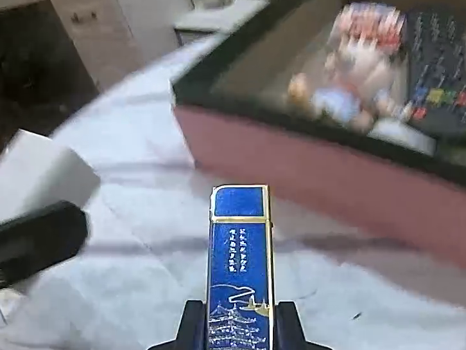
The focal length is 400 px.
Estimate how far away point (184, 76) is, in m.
0.195
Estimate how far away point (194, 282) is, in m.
0.183
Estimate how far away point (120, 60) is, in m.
1.019
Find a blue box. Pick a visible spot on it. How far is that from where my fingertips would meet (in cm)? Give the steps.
Where the fingertips would meet: pixel (240, 324), depth ≈ 12.9 cm
Blue box: pixel (239, 330), depth ≈ 10.7 cm
Ahead = object depth - fingertip depth = 10.7 - 12.9 = -2.2 cm
Right of the fingertips ≈ -0.1 cm
Down from the fingertips ≈ -0.5 cm
Distance = √(ahead² + right² + down²) = √((-2.2)² + (-0.1)² + (-0.5)²) = 2.3 cm
